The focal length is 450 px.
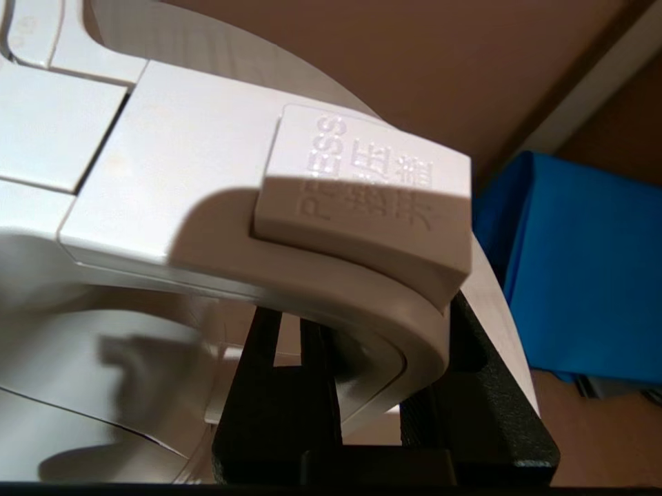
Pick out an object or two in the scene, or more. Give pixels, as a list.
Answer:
- press button (369, 199)

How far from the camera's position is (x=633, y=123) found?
0.495 metres

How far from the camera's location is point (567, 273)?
491 mm

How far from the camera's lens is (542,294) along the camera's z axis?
49.3 centimetres

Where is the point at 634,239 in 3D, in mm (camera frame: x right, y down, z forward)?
(342, -10, 501)

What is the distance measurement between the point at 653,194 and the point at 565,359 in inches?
8.47

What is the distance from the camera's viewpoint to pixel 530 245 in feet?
1.582

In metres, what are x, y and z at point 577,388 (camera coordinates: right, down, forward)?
(0.336, 0.191, 0.606)

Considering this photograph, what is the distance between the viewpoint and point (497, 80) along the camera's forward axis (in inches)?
19.67

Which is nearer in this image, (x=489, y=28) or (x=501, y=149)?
(x=489, y=28)

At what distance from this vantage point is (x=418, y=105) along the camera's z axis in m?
0.526

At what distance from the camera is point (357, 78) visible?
18.90 inches

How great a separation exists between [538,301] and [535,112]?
23.5cm

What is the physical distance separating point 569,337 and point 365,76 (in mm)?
374

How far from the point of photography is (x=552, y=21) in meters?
0.431

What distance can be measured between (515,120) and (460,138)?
0.228ft
